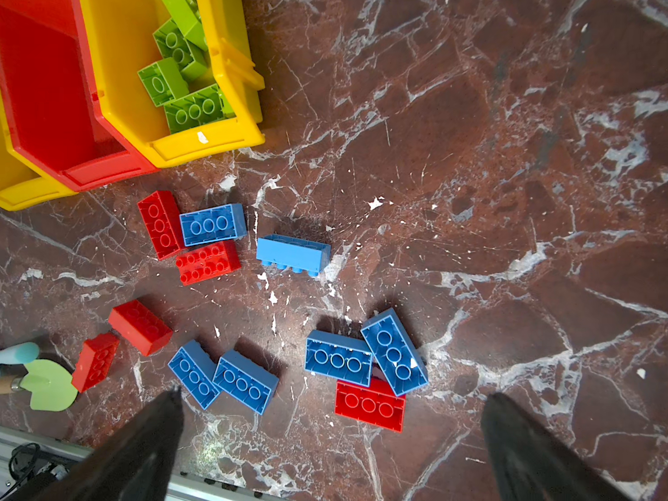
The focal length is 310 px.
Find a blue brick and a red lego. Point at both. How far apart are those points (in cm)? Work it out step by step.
Blue brick: pixel (244, 379), depth ≈ 32.0 cm
Red lego: pixel (370, 405), depth ≈ 28.5 cm
Gap in the image plane ≈ 12.7 cm
Depth gap = 32.0 − 28.5 = 3.5 cm
Straight-line distance = √(gap in the image plane² + depth gap²) = √(12.7² + 3.5²) = 13.2 cm
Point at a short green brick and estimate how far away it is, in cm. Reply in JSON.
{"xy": [162, 78], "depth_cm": 28.5}
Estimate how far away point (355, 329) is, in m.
0.303
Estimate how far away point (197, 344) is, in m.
0.353
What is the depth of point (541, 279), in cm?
25.2
